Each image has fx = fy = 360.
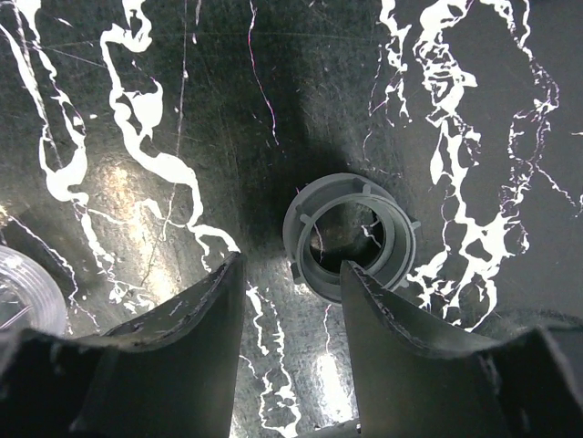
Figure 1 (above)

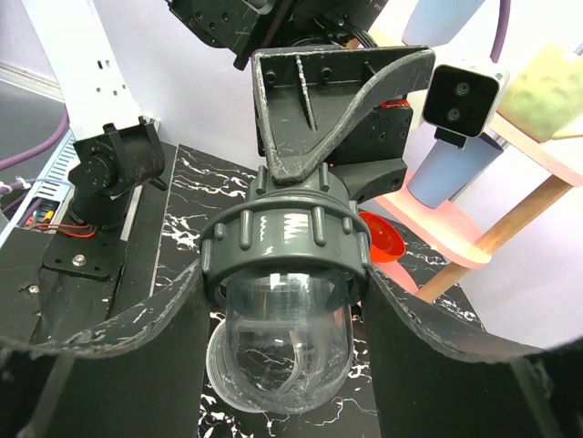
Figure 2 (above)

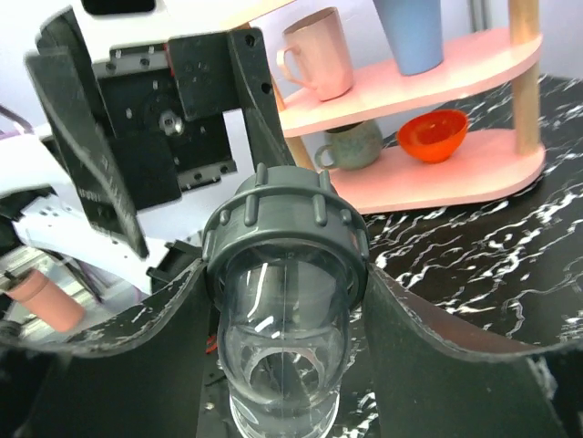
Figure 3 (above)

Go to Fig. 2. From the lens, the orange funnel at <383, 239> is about 0.69 m away.
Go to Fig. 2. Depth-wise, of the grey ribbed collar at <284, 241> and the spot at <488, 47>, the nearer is the grey ribbed collar at <284, 241>.
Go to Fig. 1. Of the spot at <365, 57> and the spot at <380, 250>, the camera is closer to the spot at <365, 57>.
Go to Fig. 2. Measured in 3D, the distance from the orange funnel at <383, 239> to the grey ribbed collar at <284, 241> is 0.61 m.
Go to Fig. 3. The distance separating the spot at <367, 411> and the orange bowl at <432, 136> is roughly 0.45 m.
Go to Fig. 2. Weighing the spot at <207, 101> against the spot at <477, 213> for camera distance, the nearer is the spot at <207, 101>.
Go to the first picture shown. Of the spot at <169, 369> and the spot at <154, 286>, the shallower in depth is the spot at <169, 369>.
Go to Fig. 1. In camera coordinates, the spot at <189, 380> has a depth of 0.08 m.
